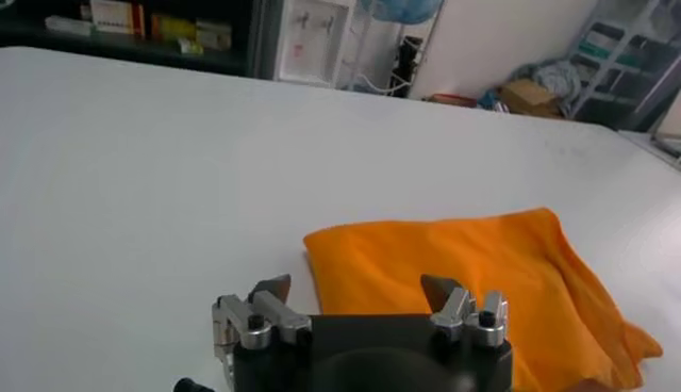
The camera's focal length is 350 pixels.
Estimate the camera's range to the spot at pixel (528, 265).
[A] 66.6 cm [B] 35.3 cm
B
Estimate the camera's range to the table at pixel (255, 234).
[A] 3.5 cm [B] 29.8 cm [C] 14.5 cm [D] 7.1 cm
B
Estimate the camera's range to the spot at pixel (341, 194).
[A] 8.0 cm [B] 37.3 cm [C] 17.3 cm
B
